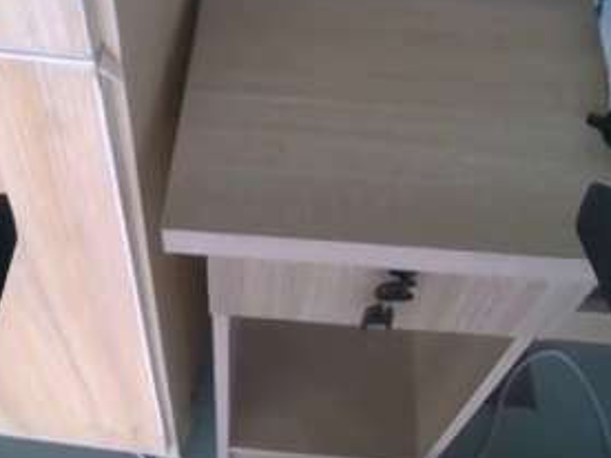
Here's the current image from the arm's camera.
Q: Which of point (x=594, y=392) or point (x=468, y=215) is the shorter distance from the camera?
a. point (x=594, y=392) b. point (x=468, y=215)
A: b. point (x=468, y=215)
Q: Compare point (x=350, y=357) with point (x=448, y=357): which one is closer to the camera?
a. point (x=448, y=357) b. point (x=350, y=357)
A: a. point (x=448, y=357)
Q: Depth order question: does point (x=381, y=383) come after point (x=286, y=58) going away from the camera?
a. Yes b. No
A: a. Yes
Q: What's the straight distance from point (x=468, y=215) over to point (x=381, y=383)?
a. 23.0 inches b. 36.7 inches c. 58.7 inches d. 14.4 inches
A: a. 23.0 inches
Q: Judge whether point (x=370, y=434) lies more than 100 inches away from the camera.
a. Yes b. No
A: b. No
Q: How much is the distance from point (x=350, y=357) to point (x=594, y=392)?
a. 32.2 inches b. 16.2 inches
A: b. 16.2 inches
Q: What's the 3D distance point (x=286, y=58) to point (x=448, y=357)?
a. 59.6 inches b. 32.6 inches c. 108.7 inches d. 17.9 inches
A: d. 17.9 inches
